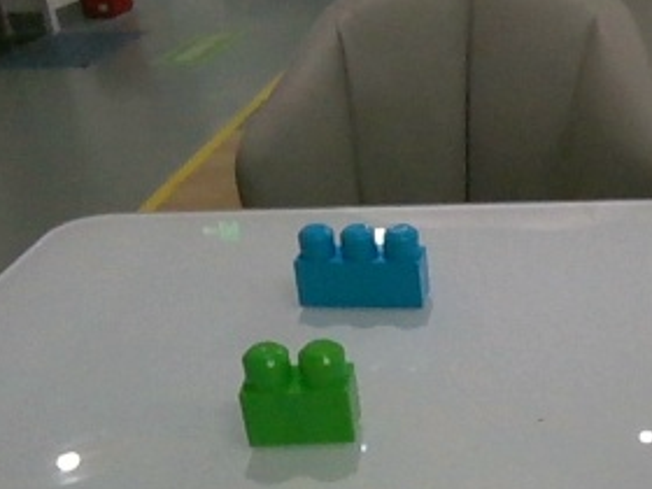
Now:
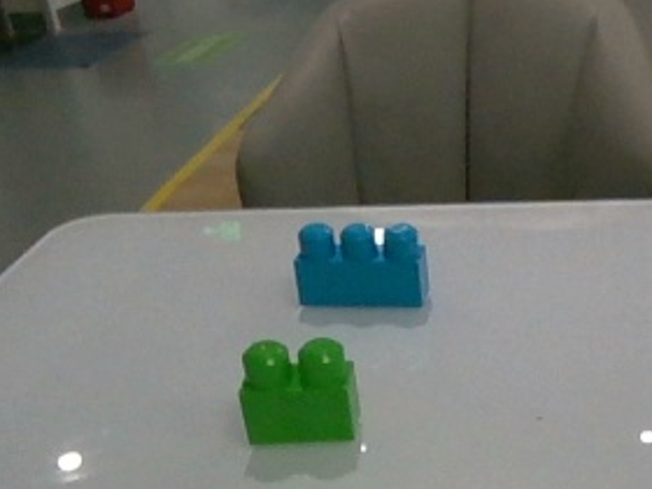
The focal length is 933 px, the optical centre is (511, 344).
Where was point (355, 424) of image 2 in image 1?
[355, 426]
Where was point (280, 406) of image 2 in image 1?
[281, 408]
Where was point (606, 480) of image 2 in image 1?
[608, 482]
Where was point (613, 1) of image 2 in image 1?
[613, 1]
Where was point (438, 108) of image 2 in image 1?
[438, 108]
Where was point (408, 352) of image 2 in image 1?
[409, 353]
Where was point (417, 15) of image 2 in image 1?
[417, 14]
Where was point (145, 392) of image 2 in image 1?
[144, 393]
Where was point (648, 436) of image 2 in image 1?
[648, 436]
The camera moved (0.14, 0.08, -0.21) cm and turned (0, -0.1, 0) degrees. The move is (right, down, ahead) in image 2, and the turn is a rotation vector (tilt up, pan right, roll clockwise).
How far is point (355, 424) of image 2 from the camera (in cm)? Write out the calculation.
Match in image 1: (355, 426)
Lens distortion: small
Without the rotation = (355, 426) rotated by (0, 0.1, 0) degrees = (357, 426)
Disparity in x = 357 − 355 = 2 px, too small to triangulate
Depth ≈ 55.6 cm
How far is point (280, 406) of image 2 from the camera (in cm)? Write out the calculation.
Match in image 1: (281, 408)
Lens distortion: small
Without the rotation = (281, 408) rotated by (0, 0.1, 0) degrees = (283, 408)
Disparity in x = 283 − 280 = 3 px, too small to triangulate
Depth ≈ 54.1 cm
